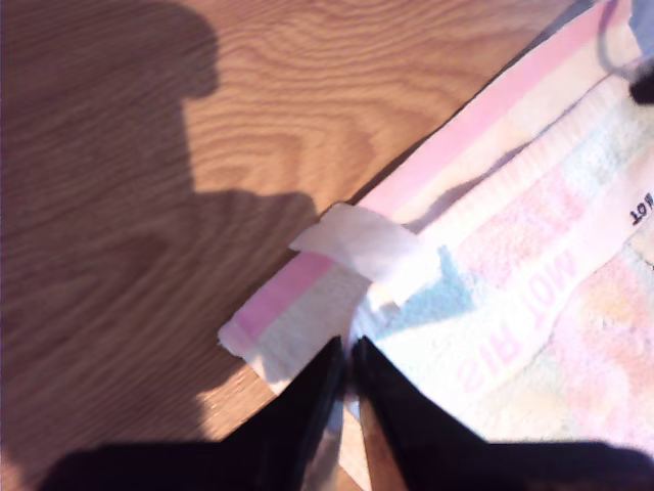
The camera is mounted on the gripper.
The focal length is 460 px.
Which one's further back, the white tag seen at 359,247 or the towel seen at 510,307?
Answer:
towel
